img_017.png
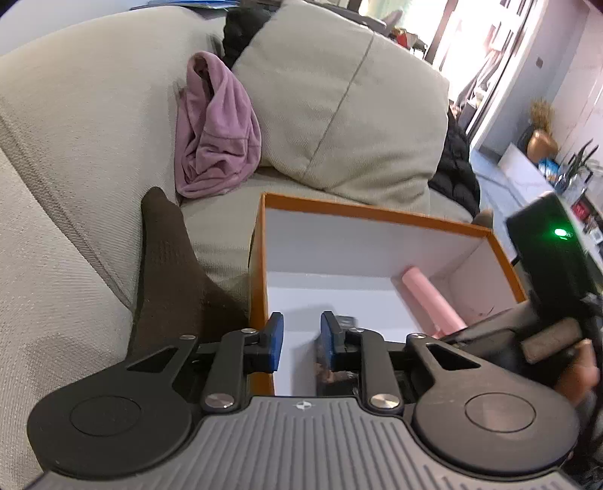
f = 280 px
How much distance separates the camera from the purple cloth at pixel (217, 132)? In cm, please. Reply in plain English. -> That's 32.7 centimetres.
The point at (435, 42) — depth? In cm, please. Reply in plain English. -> The point at (435, 42) sits about 153.6 centimetres away.
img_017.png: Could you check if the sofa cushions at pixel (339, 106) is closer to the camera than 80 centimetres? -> yes
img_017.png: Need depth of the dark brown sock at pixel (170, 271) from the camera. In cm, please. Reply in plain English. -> Roughly 25.0 centimetres from the viewpoint.
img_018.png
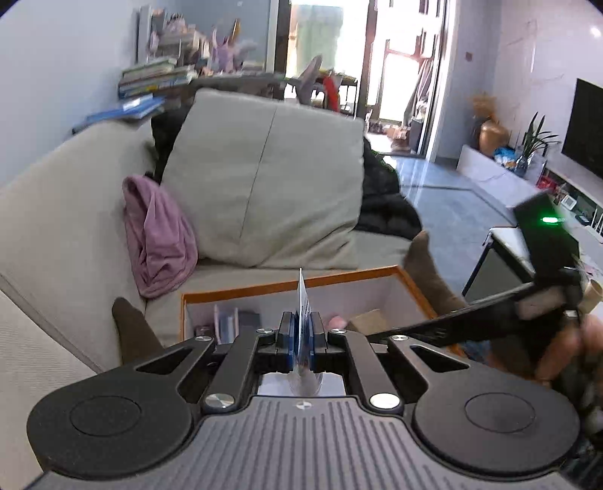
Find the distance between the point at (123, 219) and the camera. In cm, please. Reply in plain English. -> That's 43.5 centimetres.
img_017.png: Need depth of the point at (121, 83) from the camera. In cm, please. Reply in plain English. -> I'd estimate 22.9 centimetres.
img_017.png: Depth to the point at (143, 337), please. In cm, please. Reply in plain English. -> Roughly 20.4 centimetres from the viewpoint.
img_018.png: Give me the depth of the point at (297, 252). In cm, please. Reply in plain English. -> Looks like 52.5 centimetres.
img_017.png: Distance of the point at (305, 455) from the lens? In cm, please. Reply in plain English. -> Around 4.4 centimetres.
